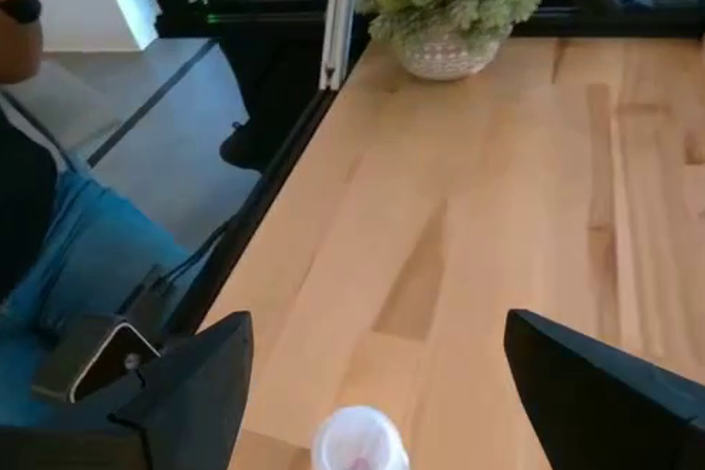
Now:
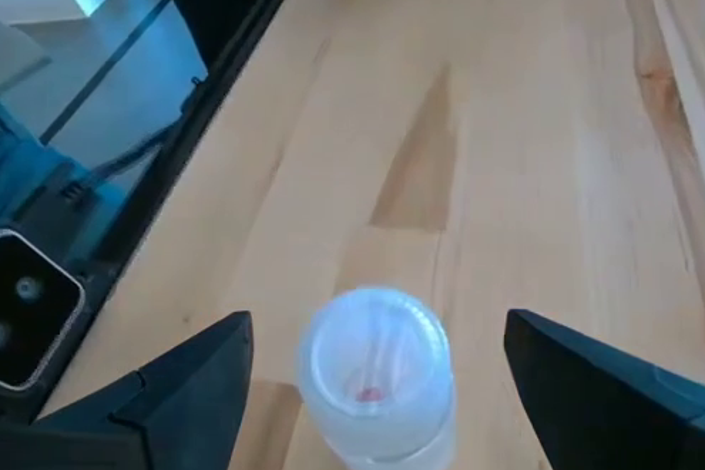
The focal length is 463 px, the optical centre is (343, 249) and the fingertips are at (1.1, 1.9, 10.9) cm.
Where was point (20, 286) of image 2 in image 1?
[127, 360]
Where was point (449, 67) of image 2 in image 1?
[446, 202]
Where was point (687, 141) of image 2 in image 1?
[613, 290]
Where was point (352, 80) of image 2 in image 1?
[372, 202]
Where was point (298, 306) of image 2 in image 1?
[315, 390]
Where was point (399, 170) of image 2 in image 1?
[399, 286]
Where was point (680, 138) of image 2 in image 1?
[609, 287]
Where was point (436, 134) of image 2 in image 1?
[430, 258]
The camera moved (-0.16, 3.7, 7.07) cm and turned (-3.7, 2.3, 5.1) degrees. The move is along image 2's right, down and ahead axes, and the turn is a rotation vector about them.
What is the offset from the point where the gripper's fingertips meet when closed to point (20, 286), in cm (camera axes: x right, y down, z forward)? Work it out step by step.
In image 1: (127, 360)
Lens distortion: small
Corrected for the turn = (127, 360) rotated by (3.7, -2.3, -5.1) degrees = (117, 350)
Disparity in x = 117 - 20 = 97 px
Pixels from centre = 117 - 343 = -226 px
Depth = (focal length * move right - pixels from centre * move ahead) / disparity = (463 * (-0.16) - (-226) * 7.07) / 97 = (-74.08 - (-1597.82)) / 97 = 1523.74 / 97 = 15.7 cm
Right of the camera ≈ -11.1 cm
Down from the camera ≈ 1.3 cm
From the fingertips = (right, down, depth) - fingertips = (-11.1, 1.3, 15.7) - (1.1, 1.9, 10.9) = (-12.2, -0.6, 4.8) cm
Would closing now pinch that exact spot? no
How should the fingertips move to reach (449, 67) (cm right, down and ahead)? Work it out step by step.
In image 1: (446, 202)
Lens distortion: small
Corrected for the turn = (446, 202) rotated by (3.7, -2.3, -5.1) degrees = (422, 164)
Disparity in y = 164 - 67 = 97 px
Pixels from centre = 164 - 249 = -85 px
Depth = (focal length * move down - pixels from centre * move ahead) / disparity = (463 * 3.7 - (-85) * 7.07) / 97 = (1713.1 - (-600.95)) / 97 = 2314.05 / 97 = 23.9 cm
Right of the camera = (x - centre x) * depth / focal length = (449 - 343) * 23.9 / 463 = 5.5 cm
Down from the camera = (y - centre y) * depth / focal length = (67 - 249) * 23.9 / 463 = -9.4 cm
From the fingertips = (right, down, depth) - fingertips = (5.5, -9.4, 23.9) - (1.1, 1.9, 10.9) = (4.4, -11.3, 13.0) cm
Would closing now pinch that exact spot? no
